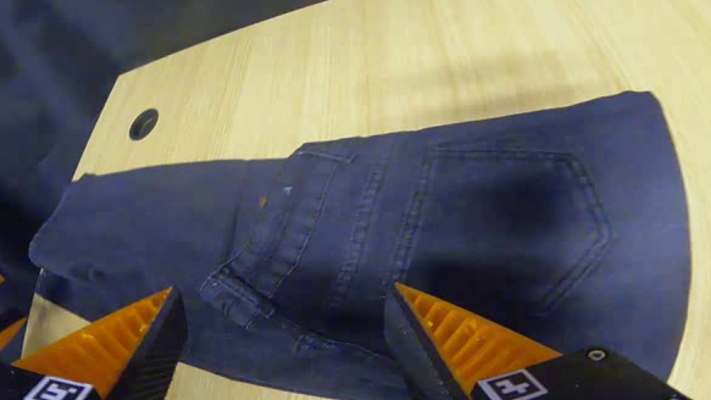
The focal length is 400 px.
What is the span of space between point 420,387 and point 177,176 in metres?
0.367

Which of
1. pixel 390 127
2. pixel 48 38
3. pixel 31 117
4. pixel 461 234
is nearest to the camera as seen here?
pixel 461 234

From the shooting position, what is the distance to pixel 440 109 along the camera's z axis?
0.337m

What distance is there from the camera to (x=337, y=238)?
26.5 cm

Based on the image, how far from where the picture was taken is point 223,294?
0.279 m

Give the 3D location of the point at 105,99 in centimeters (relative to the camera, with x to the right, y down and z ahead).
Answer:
(-46.8, -20.4, 60.3)

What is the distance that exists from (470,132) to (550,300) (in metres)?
0.137

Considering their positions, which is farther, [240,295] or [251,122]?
[251,122]

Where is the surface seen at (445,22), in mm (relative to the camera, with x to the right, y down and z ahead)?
(108, -212, 381)

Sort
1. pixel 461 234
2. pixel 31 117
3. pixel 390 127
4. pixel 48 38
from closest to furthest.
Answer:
pixel 461 234 < pixel 390 127 < pixel 48 38 < pixel 31 117

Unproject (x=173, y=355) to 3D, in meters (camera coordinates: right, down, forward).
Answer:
(-0.062, 0.069, 0.124)

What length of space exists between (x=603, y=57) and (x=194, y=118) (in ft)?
1.541

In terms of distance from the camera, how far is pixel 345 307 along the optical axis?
0.240 meters

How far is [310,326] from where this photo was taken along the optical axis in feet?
0.802

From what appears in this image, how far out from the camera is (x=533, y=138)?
0.230 metres

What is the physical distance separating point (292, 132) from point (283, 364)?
25.0cm

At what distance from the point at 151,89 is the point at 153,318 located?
0.537m

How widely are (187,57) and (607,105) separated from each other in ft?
1.872

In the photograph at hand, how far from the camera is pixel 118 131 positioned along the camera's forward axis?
20.08 inches

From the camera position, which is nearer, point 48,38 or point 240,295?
point 240,295

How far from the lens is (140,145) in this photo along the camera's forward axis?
1.543 ft

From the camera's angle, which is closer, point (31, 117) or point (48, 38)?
point (48, 38)

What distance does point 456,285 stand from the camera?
0.217 m
